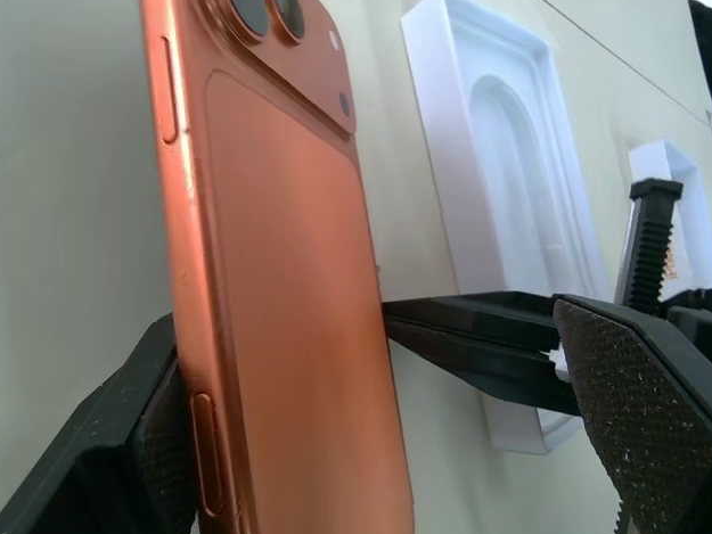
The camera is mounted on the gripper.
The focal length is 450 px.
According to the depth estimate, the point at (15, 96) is 9.5 centimetres from the camera.
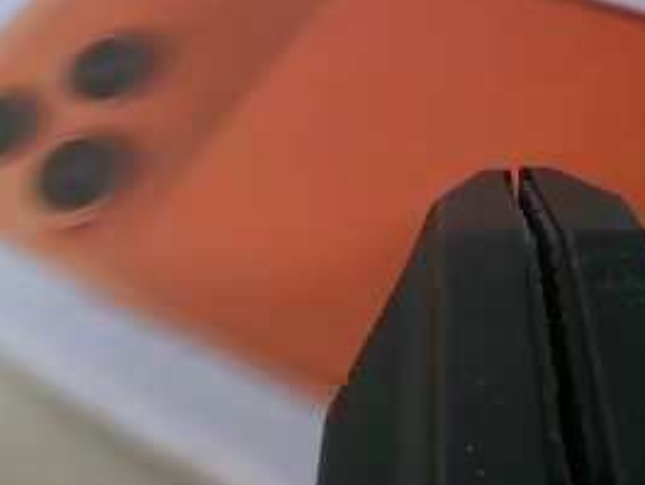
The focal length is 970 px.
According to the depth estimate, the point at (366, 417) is 6.6 centimetres from the camera.
